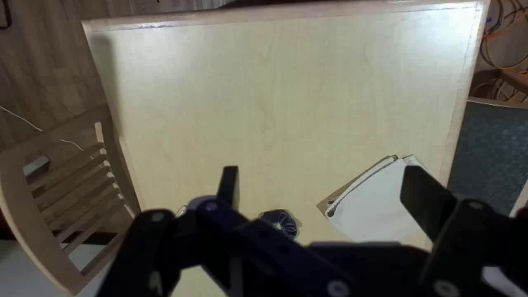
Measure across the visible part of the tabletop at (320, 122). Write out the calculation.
Actual span ~ 73.9 cm
Opposite edges: (119, 136), (463, 113)
Span in pixels = sqrt((463 - 119)**2 + (136 - 113)**2) = 345 px
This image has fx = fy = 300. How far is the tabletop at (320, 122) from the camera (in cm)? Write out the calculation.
Distance = focal length * actual span / span in pixels = 300 * 73.9 / 345 = 64.3 cm
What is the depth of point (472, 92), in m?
1.255
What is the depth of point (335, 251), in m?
0.093
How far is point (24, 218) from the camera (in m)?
0.743
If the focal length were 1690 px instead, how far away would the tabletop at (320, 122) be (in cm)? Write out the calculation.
Distance = focal length * actual span / span in pixels = 1690 * 73.9 / 345 = 362.0 cm
